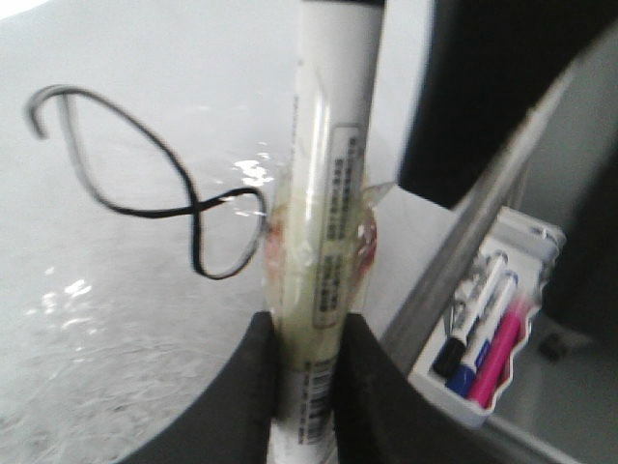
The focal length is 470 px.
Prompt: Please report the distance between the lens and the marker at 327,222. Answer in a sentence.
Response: The distance between the lens and the marker at 327,222 is 3.4 in.

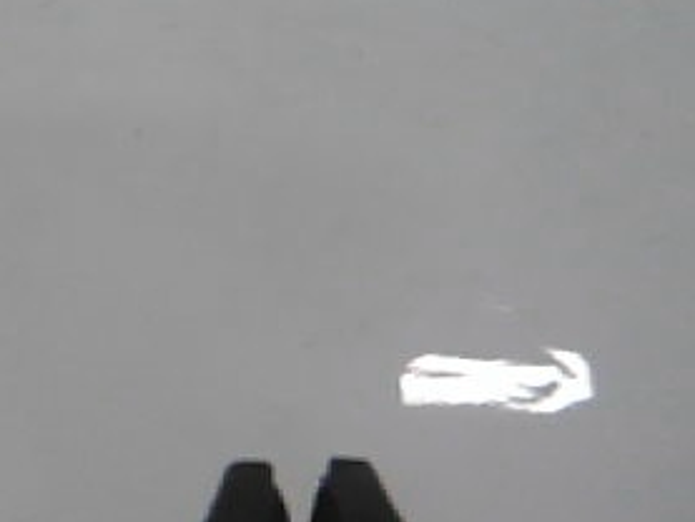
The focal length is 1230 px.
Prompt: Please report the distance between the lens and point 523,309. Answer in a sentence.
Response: The distance between the lens and point 523,309 is 6.7 in.

